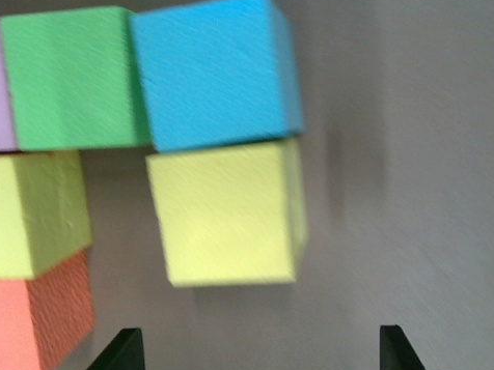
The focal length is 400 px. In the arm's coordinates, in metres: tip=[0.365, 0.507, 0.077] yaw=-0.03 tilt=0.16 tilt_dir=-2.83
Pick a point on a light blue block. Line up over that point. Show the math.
Light blue block: at (216, 59)
Going straight down, the gripper lands at: (290, 262)
Gap right in the picture ≈ -0.021 m
Gap up in the picture ≈ 0.109 m
Picture right, in the arm's axes = (cos(yaw), sin(yaw)) = (cos(-0.03), sin(-0.03)) = (1.000, -0.030)
Picture up, in the arm's axes = (-sin(yaw), cos(yaw)) = (0.030, 1.000)
Move = gap right · picture right + gap up · picture up = -0.021 · (1.000, -0.030) + 0.109 · (0.030, 1.000) = (-0.018, 0.110) m
Goal = tip + move = (0.365, 0.507) + (-0.018, 0.110) = (0.347, 0.617) m
Distance to move = √((-0.018)² + 0.110²) = 0.111 m
Lined up before the move (within 0.02 m)? 0.111 ≥ 0.02, so no
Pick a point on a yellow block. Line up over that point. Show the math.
Yellow block: at (229, 203)
Going straight down, the gripper lands at: (290, 262)
Gap right in the picture ≈ -0.016 m
Gap up in the picture ≈ 0.050 m
Picture right, in the arm's axes = (cos(yaw), sin(yaw)) = (cos(-0.03), sin(-0.03)) = (1.000, -0.030)
Picture up, in the arm's axes = (-sin(yaw), cos(yaw)) = (0.030, 1.000)
Move = gap right · picture right + gap up · picture up = -0.016 · (1.000, -0.030) + 0.050 · (0.030, 1.000) = (-0.015, 0.050) m
Goal = tip + move = (0.365, 0.507) + (-0.015, 0.050) = (0.350, 0.557) m
Distance to move = √((-0.015)² + 0.050²) = 0.052 m
Lined up before the move (within 0.02 m)? 0.052 ≥ 0.02, so no
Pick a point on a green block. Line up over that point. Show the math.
Green block: at (73, 75)
Going straight down, the gripper lands at: (290, 262)
Gap right in the picture ≈ -0.086 m
Gap up in the picture ≈ 0.105 m
Picture right, in the arm's axes = (cos(yaw), sin(yaw)) = (cos(-0.03), sin(-0.03)) = (1.000, -0.030)
Picture up, in the arm's axes = (-sin(yaw), cos(yaw)) = (0.030, 1.000)
Move = gap right · picture right + gap up · picture up = -0.086 · (1.000, -0.030) + 0.105 · (0.030, 1.000) = (-0.083, 0.108) m
Goal = tip + move = (0.365, 0.507) + (-0.083, 0.108) = (0.282, 0.615) m
Distance to move = √((-0.083)² + 0.108²) = 0.136 m
Lined up before the move (within 0.02 m)? 0.136 ≥ 0.02, so no
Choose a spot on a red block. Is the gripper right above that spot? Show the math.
Red block: at (18, 328)
Going straight down, the gripper lands at: (290, 262)
Gap right in the picture ≈ -0.135 m
Gap up in the picture ≈ -0.021 m
Picture right, in the arm's axes = (cos(yaw), sin(yaw)) = (cos(-0.03), sin(-0.03)) = (1.000, -0.030)
Picture up, in the arm's axes = (-sin(yaw), cos(yaw)) = (0.030, 1.000)
Move = gap right · picture right + gap up · picture up = -0.135 · (1.000, -0.030) + (-0.021) · (0.030, 1.000) = (-0.136, -0.017) m
Goal = tip + move = (0.365, 0.507) + (-0.136, -0.017) = (0.229, 0.490) m
Distance to move = √((-0.136)² + (-0.017)²) = 0.137 m
Lined up (within 0.02 m)? 0.137 ≥ 0.02, so no
